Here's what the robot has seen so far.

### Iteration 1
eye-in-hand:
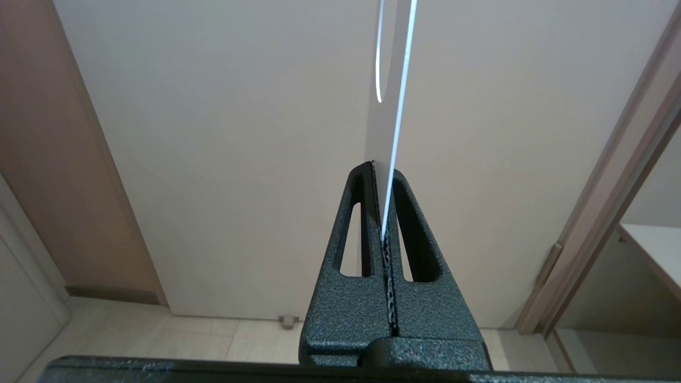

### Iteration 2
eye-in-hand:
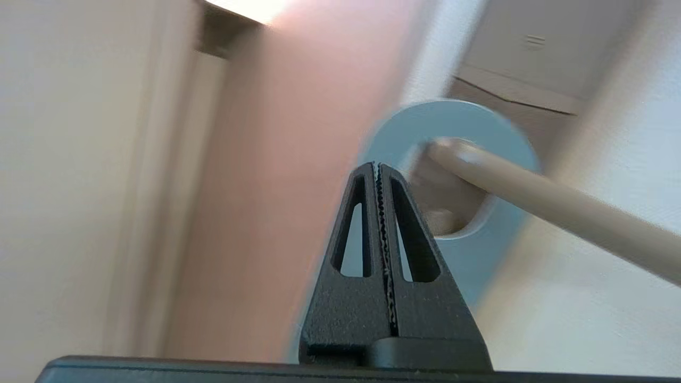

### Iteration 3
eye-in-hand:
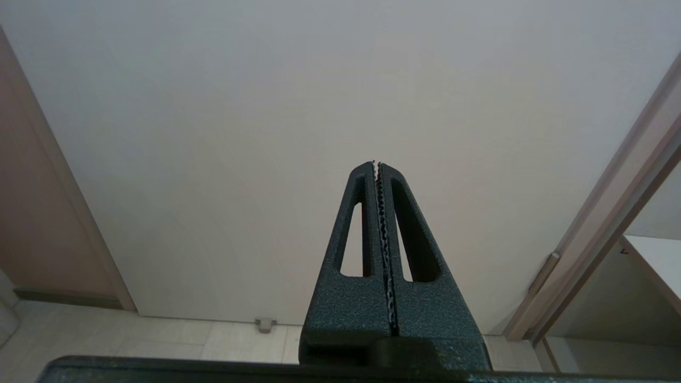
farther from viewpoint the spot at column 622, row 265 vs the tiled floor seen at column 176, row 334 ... tiled floor seen at column 176, row 334
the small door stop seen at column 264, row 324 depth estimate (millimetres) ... 847
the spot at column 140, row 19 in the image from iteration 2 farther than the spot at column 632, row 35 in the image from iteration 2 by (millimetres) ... 191
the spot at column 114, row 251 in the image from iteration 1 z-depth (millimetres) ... 882
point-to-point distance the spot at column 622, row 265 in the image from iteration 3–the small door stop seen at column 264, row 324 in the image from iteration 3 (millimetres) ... 787
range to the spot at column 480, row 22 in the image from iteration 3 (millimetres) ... 432
